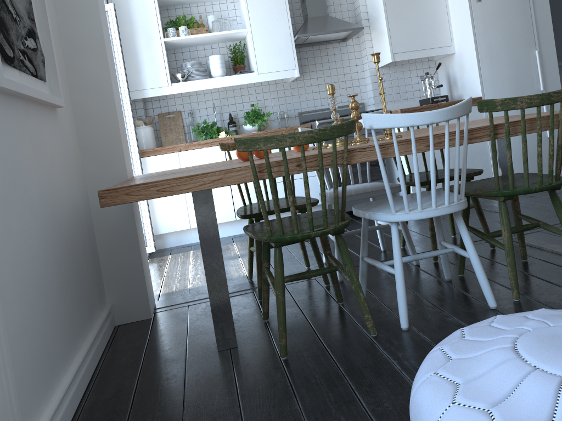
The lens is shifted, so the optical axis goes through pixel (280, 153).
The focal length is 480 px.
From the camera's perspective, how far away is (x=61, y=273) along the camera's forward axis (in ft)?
5.82

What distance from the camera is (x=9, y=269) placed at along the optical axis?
1.33m

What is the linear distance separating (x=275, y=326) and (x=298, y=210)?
25.1 inches

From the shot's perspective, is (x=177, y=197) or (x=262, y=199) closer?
(x=262, y=199)

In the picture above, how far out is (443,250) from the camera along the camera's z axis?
2.09m

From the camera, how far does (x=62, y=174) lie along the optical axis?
200 cm

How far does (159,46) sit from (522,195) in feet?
11.0

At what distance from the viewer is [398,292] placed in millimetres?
1866

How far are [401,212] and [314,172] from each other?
251cm

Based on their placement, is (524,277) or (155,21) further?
(155,21)

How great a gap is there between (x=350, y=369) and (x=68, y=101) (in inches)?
68.0

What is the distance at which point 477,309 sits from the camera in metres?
1.92

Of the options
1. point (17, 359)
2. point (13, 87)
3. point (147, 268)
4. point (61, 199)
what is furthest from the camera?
point (147, 268)

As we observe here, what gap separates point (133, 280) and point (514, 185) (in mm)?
1845

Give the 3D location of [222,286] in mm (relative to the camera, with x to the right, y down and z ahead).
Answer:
(-234, 533, 1920)

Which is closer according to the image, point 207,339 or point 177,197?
point 207,339

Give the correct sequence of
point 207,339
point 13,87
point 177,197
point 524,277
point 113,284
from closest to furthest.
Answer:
point 13,87 → point 207,339 → point 524,277 → point 113,284 → point 177,197

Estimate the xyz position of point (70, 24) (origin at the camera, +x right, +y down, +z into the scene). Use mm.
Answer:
(-1031, -628, 2368)

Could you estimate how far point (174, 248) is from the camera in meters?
4.17

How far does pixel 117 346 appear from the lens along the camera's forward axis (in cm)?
214

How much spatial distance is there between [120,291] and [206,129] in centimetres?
207

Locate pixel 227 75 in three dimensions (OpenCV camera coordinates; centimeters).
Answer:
(-52, -76, 474)

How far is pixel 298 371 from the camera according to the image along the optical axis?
1.65m
